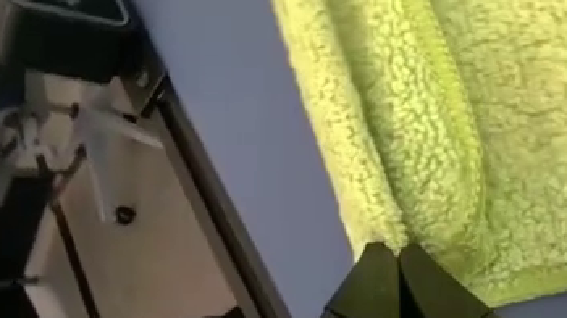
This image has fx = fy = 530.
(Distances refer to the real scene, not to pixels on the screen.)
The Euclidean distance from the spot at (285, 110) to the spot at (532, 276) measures 9.4 cm.
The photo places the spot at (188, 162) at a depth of 21.8 cm.
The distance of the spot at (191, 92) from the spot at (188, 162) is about 2.8 cm.
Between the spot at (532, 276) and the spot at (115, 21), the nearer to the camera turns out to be the spot at (532, 276).
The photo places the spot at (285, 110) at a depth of 17.2 cm.
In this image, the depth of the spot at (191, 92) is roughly 21.5 cm.
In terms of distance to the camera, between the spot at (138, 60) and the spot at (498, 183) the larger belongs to the spot at (138, 60).
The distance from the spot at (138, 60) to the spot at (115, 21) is 2.0 cm.
